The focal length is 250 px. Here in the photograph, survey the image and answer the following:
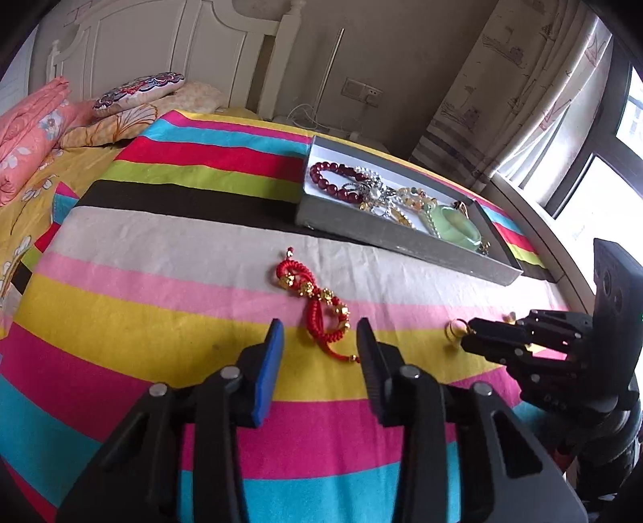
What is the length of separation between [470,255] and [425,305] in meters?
0.085

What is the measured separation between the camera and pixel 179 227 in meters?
0.169

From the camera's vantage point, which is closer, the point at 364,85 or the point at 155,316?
the point at 155,316

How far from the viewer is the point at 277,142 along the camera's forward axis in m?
0.328

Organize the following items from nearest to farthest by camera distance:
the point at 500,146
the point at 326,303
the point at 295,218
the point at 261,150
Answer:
the point at 326,303 < the point at 295,218 < the point at 261,150 < the point at 500,146

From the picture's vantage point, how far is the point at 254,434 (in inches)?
3.83

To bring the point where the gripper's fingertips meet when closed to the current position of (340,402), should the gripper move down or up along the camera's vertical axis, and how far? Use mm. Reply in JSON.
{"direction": "down", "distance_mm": 40}

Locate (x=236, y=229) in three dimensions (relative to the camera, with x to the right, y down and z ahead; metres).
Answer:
(-0.066, -0.028, 0.186)

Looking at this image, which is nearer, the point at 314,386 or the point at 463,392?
the point at 463,392

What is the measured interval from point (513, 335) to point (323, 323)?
0.156 metres

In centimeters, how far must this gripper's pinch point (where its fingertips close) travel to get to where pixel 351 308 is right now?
4.3

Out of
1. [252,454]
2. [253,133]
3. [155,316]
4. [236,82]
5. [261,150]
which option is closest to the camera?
[252,454]

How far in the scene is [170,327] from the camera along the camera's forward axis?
11.9cm

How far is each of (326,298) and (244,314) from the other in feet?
0.180

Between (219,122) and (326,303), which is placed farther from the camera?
(219,122)

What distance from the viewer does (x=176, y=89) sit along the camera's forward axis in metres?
0.613

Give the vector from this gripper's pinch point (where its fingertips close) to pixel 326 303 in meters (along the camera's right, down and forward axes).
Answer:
(0.004, -0.010, 0.032)

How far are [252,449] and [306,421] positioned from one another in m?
0.032

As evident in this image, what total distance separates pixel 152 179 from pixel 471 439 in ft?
0.972

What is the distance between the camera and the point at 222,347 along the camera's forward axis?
123 mm

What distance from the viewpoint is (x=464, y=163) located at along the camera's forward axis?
741 mm

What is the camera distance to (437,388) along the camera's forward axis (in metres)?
0.067

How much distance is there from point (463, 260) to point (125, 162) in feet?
1.297

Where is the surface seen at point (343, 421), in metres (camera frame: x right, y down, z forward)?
(0.012, 0.084, 0.114)

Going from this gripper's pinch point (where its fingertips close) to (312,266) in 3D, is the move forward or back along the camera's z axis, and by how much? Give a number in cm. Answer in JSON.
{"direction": "forward", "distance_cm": 5.2}

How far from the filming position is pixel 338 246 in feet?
0.678

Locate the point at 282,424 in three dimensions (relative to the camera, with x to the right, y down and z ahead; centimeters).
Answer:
(-1.9, 8.0, 10.5)
